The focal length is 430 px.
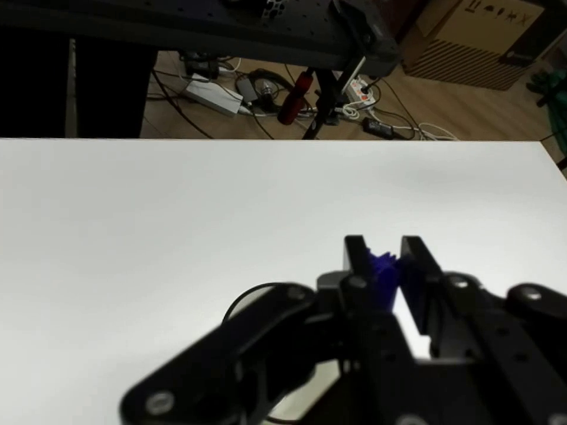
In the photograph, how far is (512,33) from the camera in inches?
80.95

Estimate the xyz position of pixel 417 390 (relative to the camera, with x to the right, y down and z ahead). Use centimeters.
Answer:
(2.4, 3.2, 7.6)

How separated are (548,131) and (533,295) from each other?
2832mm

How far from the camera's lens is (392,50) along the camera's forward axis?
545mm

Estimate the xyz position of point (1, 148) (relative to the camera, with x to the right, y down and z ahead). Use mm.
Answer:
(-243, -55, 389)

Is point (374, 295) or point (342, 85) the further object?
point (342, 85)

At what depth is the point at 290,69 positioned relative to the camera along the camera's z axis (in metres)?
1.810

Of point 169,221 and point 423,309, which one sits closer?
point 423,309

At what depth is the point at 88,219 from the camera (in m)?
0.385

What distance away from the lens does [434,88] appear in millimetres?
2207

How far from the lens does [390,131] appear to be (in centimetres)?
184.9

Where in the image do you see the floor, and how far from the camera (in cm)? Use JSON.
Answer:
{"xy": [205, 117], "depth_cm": 148.4}

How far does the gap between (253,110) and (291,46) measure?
44.19 inches

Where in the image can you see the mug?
[311,386]

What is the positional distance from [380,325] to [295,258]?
1.127ft

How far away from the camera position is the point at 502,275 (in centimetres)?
54.5

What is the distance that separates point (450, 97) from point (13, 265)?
2.260 meters

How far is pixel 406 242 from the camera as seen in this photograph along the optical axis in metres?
0.158

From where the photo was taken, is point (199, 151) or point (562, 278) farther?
point (562, 278)
